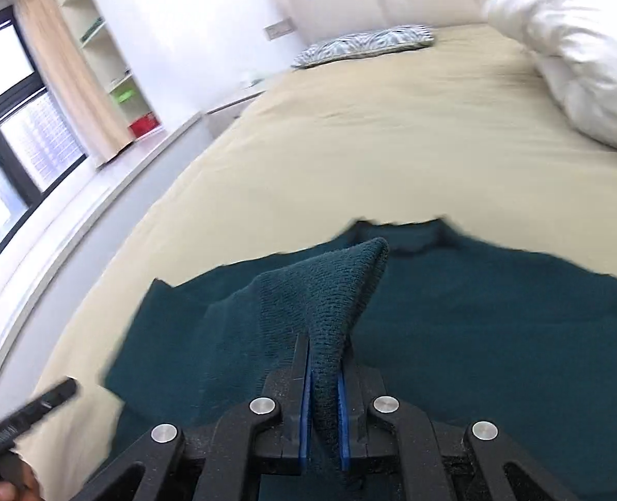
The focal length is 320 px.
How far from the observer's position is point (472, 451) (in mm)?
54

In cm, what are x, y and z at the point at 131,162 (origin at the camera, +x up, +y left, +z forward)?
(48.2, 94.9, 149.8)

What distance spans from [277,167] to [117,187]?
107.6 cm

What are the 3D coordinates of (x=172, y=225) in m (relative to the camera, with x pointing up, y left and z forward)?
(0.049, 0.256, 0.565)

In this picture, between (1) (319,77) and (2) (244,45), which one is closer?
(1) (319,77)

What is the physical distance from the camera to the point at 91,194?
1.526m

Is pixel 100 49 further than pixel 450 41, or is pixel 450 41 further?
pixel 100 49

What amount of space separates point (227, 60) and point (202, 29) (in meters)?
0.279

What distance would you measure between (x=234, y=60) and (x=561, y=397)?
2133 millimetres

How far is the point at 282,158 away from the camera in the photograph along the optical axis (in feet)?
1.939

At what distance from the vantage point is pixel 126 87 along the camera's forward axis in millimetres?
1827

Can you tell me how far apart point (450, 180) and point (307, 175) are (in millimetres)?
225

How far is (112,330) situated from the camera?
1.339ft

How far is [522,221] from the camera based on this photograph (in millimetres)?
291

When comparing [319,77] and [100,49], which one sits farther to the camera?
[100,49]

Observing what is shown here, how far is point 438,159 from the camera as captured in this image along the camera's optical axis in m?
0.422

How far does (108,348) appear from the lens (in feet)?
1.260

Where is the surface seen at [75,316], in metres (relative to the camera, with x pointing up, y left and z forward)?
(-0.117, 0.450, 0.490)

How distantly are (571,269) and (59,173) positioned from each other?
2756mm

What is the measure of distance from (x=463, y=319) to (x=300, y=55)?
141.9cm

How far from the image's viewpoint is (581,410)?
141mm

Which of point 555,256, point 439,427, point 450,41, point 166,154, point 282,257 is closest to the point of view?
point 439,427

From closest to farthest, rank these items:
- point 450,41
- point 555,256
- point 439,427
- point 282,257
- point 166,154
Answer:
point 439,427
point 555,256
point 282,257
point 450,41
point 166,154
